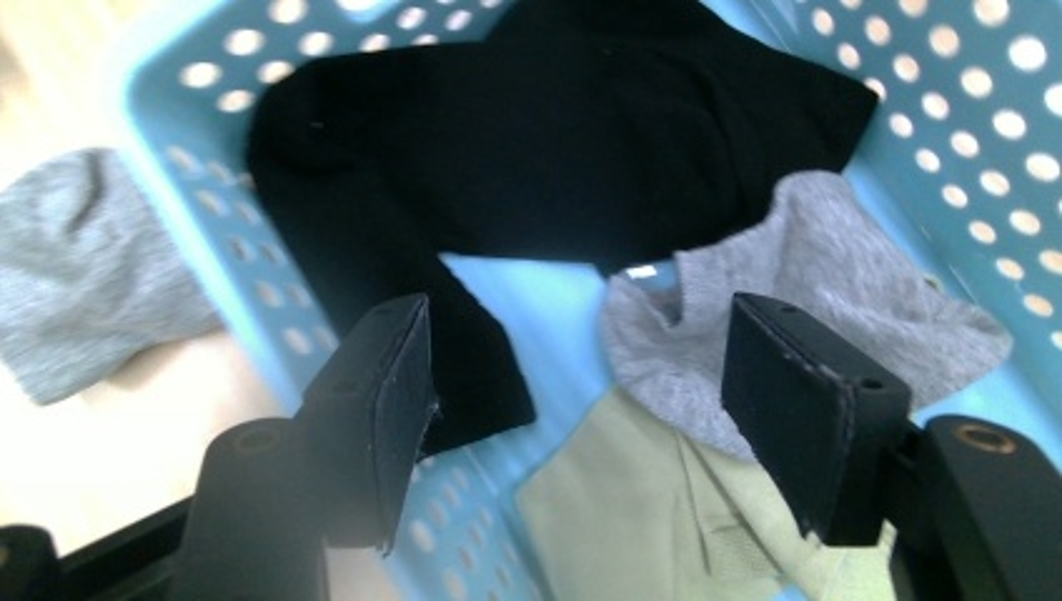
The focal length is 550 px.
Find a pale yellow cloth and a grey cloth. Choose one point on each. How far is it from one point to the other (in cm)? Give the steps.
Pale yellow cloth: at (657, 519), depth ≈ 19.6 cm
Grey cloth: at (101, 296), depth ≈ 18.1 cm
Gap across the image ≈ 20.6 cm
Depth gap = 19.6 - 18.1 = 1.5 cm
Distance = √(gap across the image² + depth gap²) = √(20.6² + 1.5²) = 20.7 cm
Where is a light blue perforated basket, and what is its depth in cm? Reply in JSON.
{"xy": [953, 171], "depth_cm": 17.6}
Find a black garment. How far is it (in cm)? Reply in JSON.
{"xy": [592, 141], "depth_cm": 19.6}
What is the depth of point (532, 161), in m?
0.20
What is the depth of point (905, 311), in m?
0.16
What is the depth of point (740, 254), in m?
0.16
